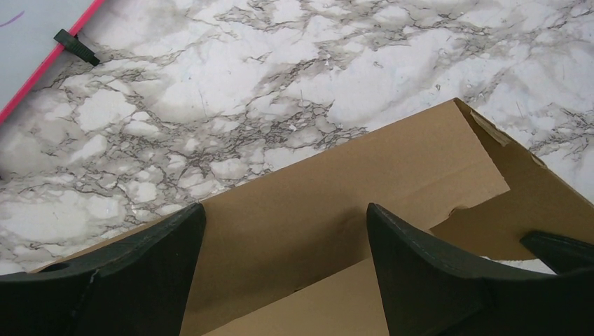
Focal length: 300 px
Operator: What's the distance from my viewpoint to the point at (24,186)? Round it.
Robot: About 0.31m.
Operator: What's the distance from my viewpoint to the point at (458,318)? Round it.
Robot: About 0.07m.
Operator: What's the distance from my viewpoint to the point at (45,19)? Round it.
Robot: About 0.28m.
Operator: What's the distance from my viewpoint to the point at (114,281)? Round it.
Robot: About 0.08m.
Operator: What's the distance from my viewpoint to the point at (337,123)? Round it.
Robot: About 0.35m.
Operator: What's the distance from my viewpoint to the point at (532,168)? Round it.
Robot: About 0.18m.
